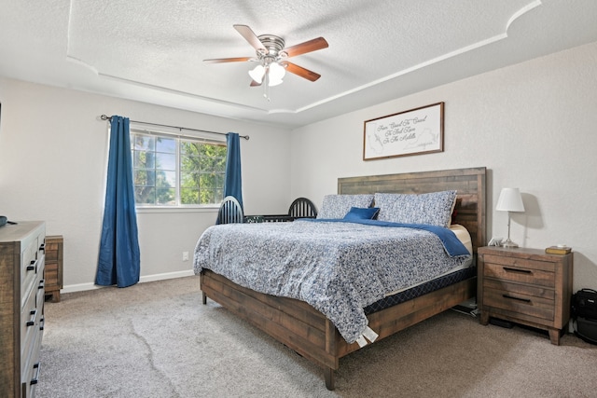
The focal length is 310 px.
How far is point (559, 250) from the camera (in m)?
2.426
